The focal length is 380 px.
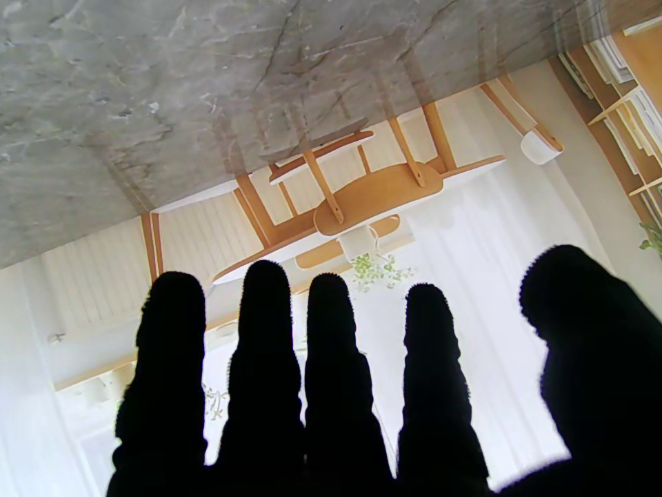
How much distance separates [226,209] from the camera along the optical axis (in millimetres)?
519

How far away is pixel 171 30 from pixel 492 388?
0.462 m

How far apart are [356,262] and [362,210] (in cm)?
6.8

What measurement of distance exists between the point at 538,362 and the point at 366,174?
1.050 ft

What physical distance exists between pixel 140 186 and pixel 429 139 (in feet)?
1.172

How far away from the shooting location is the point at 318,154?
1.687 feet

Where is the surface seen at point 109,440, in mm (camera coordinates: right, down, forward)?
(-268, 233, 469)

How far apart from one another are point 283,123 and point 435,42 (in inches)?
6.18

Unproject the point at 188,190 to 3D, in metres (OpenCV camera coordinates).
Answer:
(-0.175, -0.072, 0.480)

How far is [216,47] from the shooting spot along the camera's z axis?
217 mm

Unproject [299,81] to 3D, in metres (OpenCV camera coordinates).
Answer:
(-0.024, -0.130, 0.297)

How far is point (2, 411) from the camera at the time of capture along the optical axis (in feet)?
1.537

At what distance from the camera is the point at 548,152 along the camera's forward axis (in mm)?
494

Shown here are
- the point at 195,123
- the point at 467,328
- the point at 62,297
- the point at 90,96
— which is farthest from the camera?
the point at 62,297

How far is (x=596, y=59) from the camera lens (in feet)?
1.692

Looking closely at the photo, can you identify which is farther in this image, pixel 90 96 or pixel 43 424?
pixel 43 424

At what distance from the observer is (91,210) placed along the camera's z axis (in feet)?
1.371

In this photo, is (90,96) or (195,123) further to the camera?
(195,123)

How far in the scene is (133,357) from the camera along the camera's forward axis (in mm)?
494

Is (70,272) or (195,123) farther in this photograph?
(70,272)

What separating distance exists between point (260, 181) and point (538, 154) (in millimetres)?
379

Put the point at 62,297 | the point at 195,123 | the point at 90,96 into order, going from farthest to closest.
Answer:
the point at 62,297, the point at 195,123, the point at 90,96

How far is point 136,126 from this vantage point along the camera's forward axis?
27.2 cm
